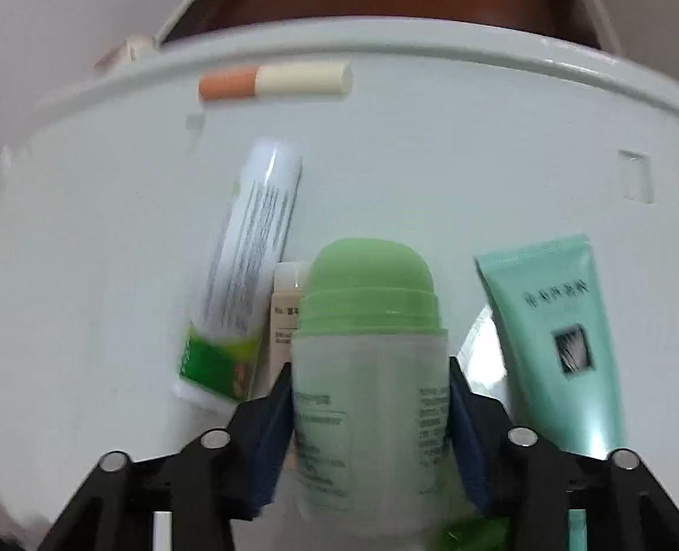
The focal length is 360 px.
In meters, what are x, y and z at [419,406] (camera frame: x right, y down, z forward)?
(0.021, 0.034, 0.088)

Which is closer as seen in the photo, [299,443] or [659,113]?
[299,443]

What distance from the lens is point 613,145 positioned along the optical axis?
12.8 cm

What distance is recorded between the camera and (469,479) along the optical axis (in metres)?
0.071

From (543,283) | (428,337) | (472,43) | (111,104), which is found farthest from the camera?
(111,104)

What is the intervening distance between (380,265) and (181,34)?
990 mm

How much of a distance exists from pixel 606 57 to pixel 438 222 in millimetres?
153

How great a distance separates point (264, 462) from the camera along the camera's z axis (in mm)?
76

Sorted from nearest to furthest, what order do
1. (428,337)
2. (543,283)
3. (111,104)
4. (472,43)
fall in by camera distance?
(428,337) < (543,283) < (472,43) < (111,104)

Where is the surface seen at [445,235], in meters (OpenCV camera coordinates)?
(0.042, -0.016, 0.138)

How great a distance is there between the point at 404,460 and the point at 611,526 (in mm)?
55

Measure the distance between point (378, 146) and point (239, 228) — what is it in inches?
2.77

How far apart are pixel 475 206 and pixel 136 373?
6.98 inches

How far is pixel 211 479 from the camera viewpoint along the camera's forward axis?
0.063 meters

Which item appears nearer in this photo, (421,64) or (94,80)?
(421,64)

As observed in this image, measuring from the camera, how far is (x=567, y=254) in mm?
118

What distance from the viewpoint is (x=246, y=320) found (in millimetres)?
141

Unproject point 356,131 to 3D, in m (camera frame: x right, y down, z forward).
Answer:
(0.007, -0.067, 0.157)

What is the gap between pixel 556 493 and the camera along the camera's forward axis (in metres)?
0.051

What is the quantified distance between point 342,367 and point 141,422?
12.8cm

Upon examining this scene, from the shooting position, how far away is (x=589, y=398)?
0.305 feet

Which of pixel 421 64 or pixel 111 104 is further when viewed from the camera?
pixel 111 104

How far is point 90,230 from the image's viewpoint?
18.8 centimetres
